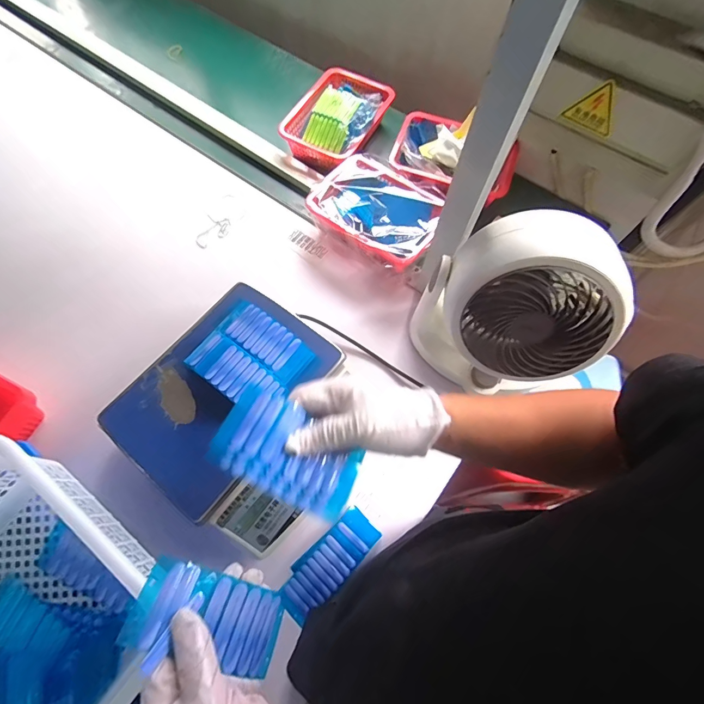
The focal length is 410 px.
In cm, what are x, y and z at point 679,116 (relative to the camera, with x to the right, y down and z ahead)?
(44.8, -32.1, 55.7)

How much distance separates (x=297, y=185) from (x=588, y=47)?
1.651 feet

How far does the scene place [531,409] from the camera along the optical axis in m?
0.35

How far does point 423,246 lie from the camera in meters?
0.65

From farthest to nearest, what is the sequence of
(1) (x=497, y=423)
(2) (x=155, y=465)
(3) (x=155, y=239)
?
(3) (x=155, y=239) > (2) (x=155, y=465) > (1) (x=497, y=423)

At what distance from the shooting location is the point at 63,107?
869mm

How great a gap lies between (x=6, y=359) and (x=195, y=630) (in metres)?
0.60

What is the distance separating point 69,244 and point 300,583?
68.2 cm

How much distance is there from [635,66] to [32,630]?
978 mm

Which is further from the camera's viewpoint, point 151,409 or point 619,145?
point 619,145

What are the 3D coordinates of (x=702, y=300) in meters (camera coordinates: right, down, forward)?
(0.826, -0.122, 0.963)

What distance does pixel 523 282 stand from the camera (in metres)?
0.44

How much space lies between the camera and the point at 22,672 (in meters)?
0.38

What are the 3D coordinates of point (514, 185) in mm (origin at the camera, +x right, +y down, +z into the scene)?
(345, -353, 866)

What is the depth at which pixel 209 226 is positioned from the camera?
0.77m

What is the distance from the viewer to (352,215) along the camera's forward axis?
716 mm

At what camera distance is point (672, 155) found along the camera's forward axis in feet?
1.97

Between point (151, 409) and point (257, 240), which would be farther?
point (257, 240)

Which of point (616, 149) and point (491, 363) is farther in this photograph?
point (616, 149)

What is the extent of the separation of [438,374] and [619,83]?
477mm

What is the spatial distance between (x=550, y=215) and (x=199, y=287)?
1.845 ft

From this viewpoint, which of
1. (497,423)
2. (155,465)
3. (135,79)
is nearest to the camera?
(497,423)

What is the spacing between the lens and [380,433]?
1.029 ft
